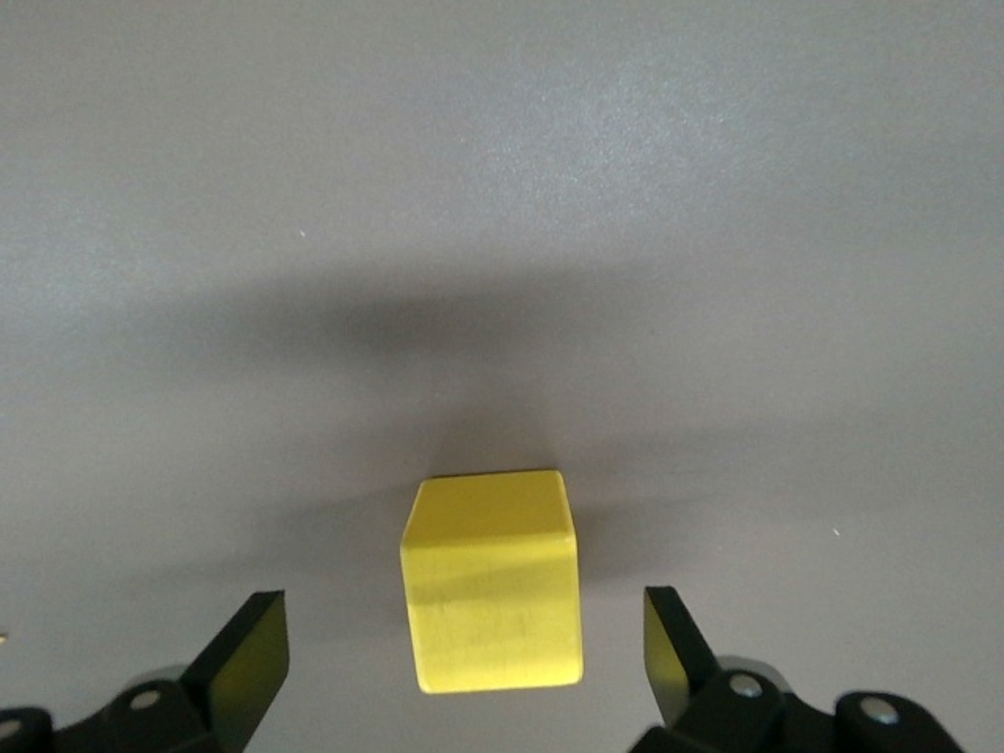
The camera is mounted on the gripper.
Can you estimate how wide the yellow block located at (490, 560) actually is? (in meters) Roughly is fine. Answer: about 0.05 meters
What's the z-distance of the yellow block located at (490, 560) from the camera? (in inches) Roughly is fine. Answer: about 7 inches
